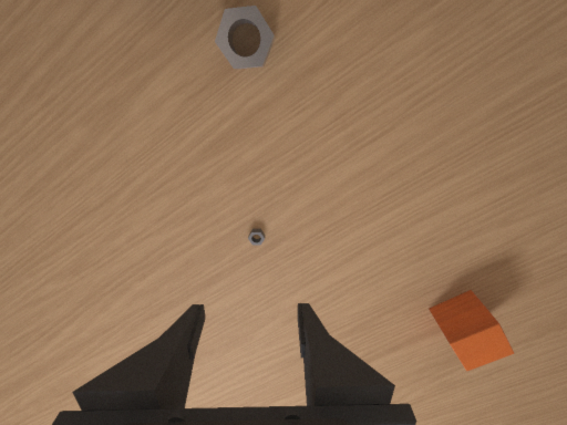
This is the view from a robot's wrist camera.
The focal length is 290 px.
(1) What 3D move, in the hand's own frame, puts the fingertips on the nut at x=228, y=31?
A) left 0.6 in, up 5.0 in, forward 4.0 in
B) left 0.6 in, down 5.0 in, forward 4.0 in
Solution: A
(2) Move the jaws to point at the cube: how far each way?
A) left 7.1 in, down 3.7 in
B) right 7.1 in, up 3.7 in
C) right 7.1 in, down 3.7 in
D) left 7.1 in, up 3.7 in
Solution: C
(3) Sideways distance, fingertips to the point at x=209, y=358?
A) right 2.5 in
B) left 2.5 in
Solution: B
